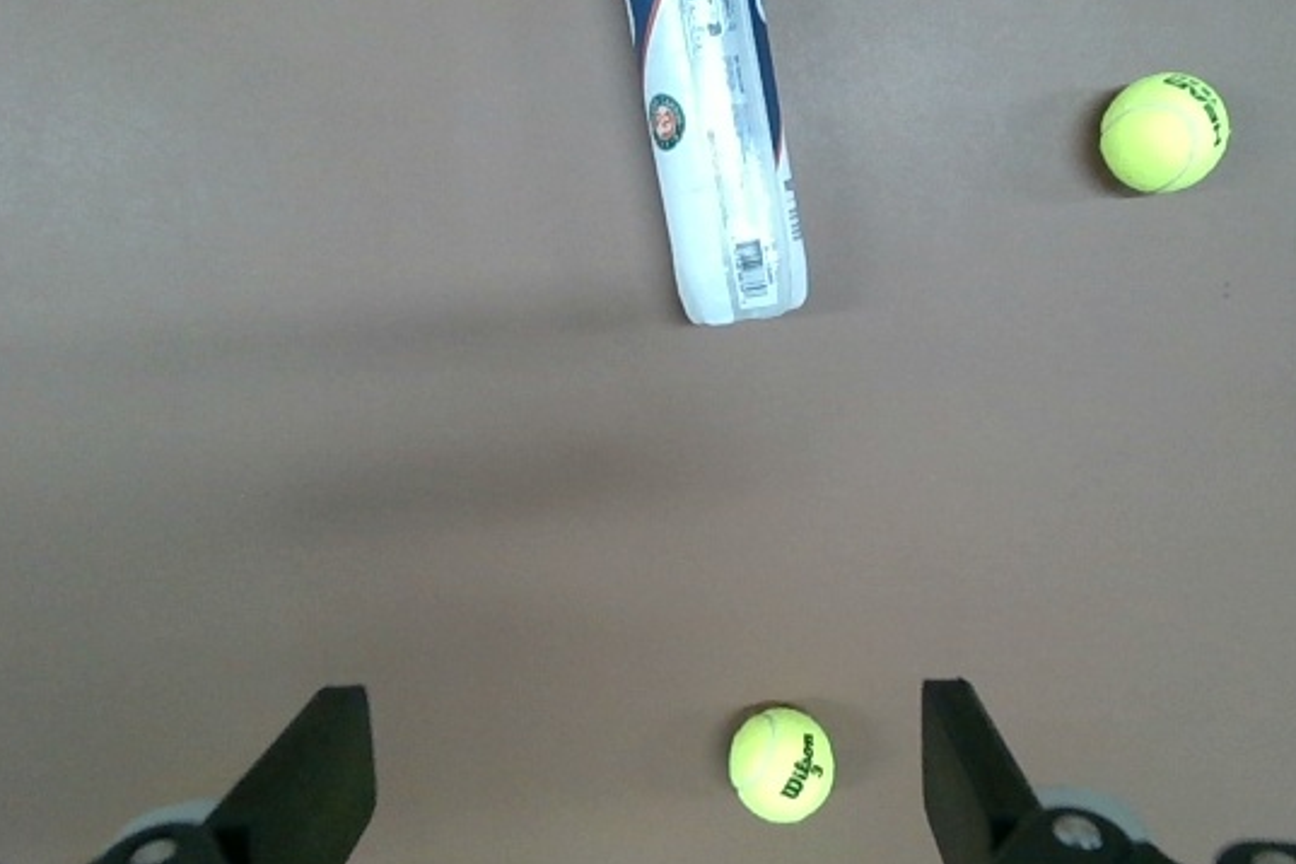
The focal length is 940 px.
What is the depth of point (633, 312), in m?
0.580
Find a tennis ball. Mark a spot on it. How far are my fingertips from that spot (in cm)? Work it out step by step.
Where the fingertips would meet: at (649, 696), depth ≈ 16.4 cm
Tennis ball: at (1169, 121), depth ≈ 50.1 cm
Ahead = object depth − fingertip depth = 50.1 − 16.4 = 33.7 cm
Right of the fingertips ≈ 25.8 cm
Down from the fingertips ≈ -18.6 cm
Straight-line distance = √(ahead² + right² + down²) = √(33.7² + 25.8² + (-18.6)²) = 46.3 cm
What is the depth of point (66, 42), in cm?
55.0
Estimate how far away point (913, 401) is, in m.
0.590
